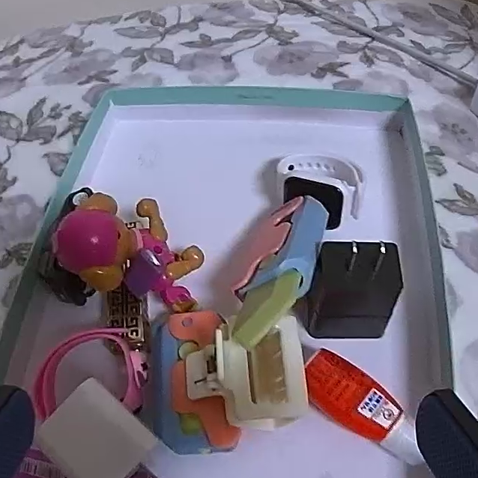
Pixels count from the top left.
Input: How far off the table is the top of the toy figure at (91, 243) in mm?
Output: 67 millimetres
